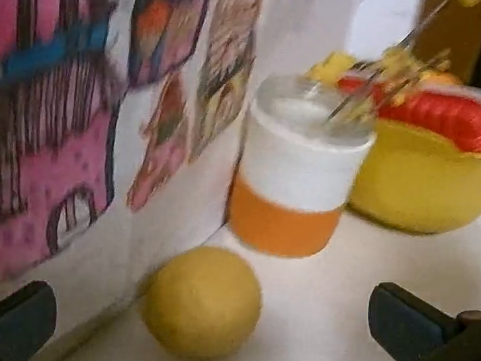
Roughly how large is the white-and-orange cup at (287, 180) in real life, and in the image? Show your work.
Physical span ≈ 12.4 cm
Opposite edges: (257, 250), (328, 86)
Apparent span = √((328 - 257)² + (250 - 86)²) = 179 px
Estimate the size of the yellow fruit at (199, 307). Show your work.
Physical span ≈ 6.0 cm
Opposite edges: (158, 342), (249, 266)
Apparent span = √((249 - 158)² + (342 - 266)²) = 119 px
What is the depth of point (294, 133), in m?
0.29
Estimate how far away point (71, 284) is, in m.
0.19
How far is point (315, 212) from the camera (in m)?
0.32
